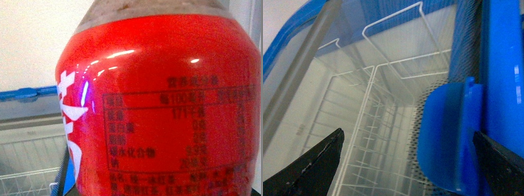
- How far is point (59, 81) from where the picture was taken (cm)? Number only.
= 7.1
- need distance point (256, 0) to point (112, 122)
(Unit: cm) Number only.
= 51.3
- depth from camera for point (256, 0)
(Unit: cm) Number only.
= 43.1
- How far into the scene is point (112, 122), counting from the camera (cm)? Number only.
= 5.8
- Camera-wise, point (163, 92) or point (18, 161), which is closer?
= point (163, 92)
- What distance separates point (256, 55) from the camera (cm)? Number only.
= 6.6
- How far off is point (66, 123) from whoever took this picture (cm)? Number only.
= 7.1
